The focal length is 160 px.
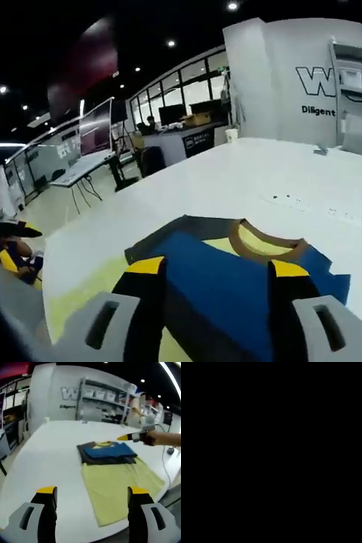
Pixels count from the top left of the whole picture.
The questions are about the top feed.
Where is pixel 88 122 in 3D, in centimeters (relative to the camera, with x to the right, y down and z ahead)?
(-50.9, -30.6, 70.2)

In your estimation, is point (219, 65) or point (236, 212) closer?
point (236, 212)

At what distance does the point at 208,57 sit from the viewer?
2958 millimetres

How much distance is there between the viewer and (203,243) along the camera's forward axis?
0.257m

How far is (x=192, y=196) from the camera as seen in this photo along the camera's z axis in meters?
0.425

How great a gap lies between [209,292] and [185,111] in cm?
310.2

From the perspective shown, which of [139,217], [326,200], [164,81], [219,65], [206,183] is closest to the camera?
[326,200]

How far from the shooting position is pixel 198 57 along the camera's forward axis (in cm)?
311.2

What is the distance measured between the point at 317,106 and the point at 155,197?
8.164 ft

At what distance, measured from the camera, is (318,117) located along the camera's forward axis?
4.986 ft

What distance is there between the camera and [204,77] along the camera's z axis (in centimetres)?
331.1

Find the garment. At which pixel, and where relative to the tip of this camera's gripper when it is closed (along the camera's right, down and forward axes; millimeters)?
(222,279), offset (14, 73, 62)

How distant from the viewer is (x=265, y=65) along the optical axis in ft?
5.329

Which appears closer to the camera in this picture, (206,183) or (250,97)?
(206,183)

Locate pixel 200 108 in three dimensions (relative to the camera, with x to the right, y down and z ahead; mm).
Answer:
(405, -1707, 3440)

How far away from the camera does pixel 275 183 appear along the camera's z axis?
380 mm

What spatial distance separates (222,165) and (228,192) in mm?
202

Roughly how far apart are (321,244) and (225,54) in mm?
3917
